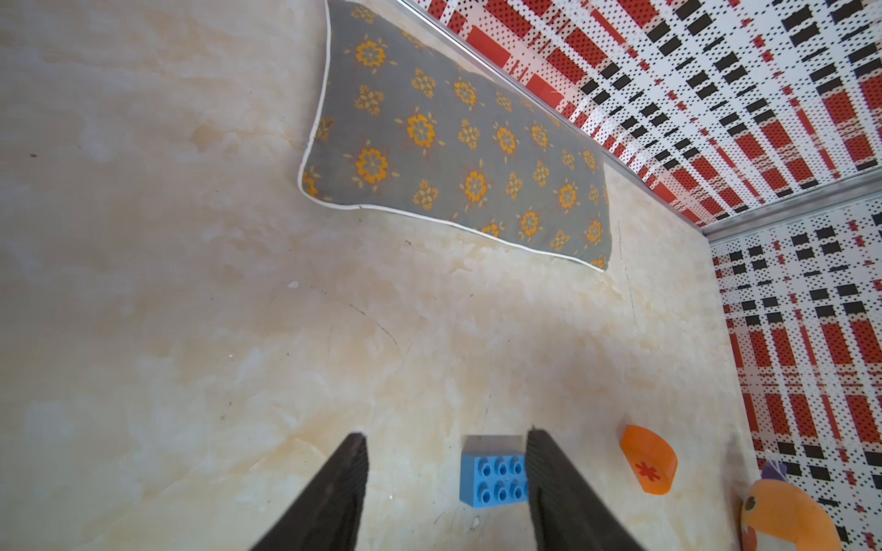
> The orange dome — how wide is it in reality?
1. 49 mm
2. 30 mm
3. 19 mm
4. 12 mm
1.
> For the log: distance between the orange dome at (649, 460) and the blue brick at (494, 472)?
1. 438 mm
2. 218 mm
2.
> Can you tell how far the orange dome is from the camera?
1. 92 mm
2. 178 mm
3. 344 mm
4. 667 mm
3.
